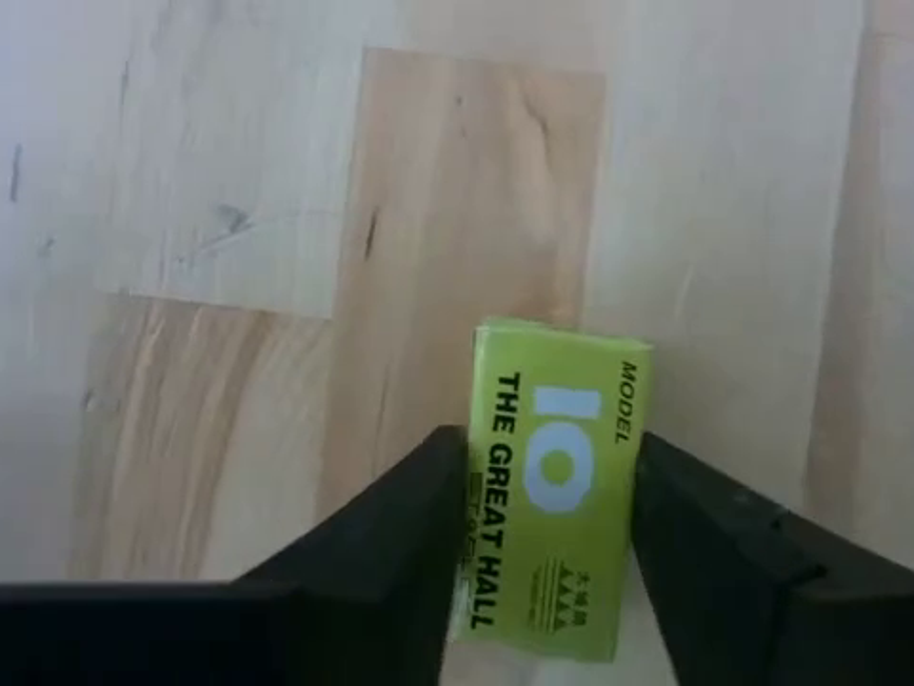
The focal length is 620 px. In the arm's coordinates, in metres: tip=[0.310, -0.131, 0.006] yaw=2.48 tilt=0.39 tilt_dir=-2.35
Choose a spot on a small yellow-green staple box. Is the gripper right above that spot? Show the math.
Small yellow-green staple box: at (558, 484)
Spot straight below the gripper: (546, 456)
Gap right in the image ~ 0.000 m
Gap up in the image ~ -0.001 m
Image right, in the arm's axes = (cos(yaw), sin(yaw)) = (cos(2.48), sin(2.48)) = (-0.789, 0.614)
Image up, in the arm's axes = (-sin(yaw), cos(yaw)) = (-0.614, -0.789)
Move = gap right * image right + gap up * image up = 0.000 * (-0.789, 0.614) + (-0.001) * (-0.614, -0.789) = (0.001, 0.001) m
Target = tip + move = (0.310, -0.131) + (0.001, 0.001) = (0.311, -0.130) m
Distance to move = sqrt(0.001**2 + 0.001**2) = 0.001 m
Lined up (within 0.02 m)? 0.001 < 0.02, so yes
